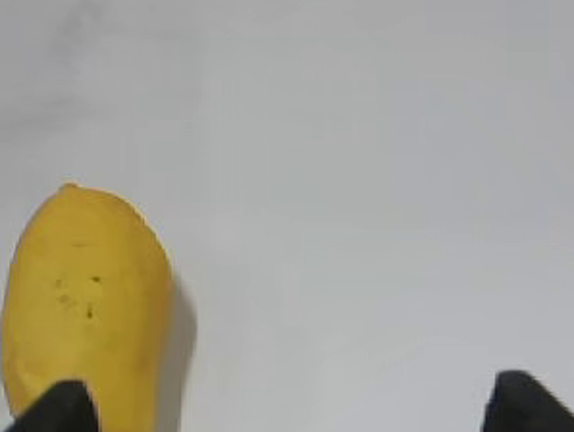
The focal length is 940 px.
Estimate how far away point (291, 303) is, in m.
0.393
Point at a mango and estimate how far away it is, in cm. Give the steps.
Location: (85, 305)
Opposite edges: (1, 316), (164, 339)
Span in the image = √((164 − 1)² + (339 − 316)²) = 165 px
True span ≈ 5.7 cm
Distance = focal length × true span / span in the image = 940 × 5.7 / 165 = 32.5 cm
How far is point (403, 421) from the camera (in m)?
0.363
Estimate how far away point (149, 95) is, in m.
0.464
